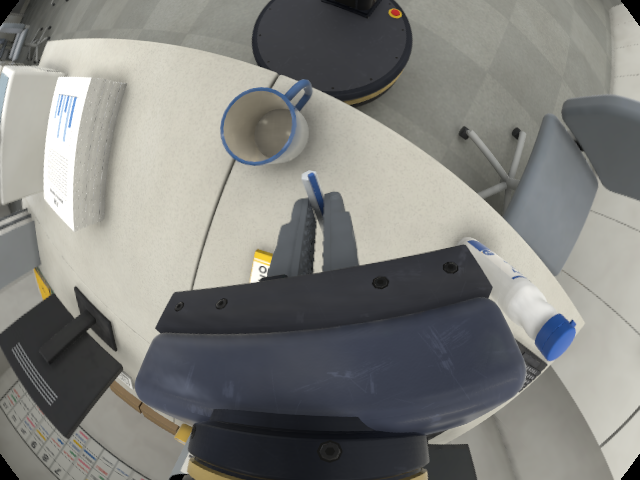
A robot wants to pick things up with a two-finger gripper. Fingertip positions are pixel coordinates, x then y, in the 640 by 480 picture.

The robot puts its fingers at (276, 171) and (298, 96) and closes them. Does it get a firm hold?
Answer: Yes

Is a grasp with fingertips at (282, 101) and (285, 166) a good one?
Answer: Yes

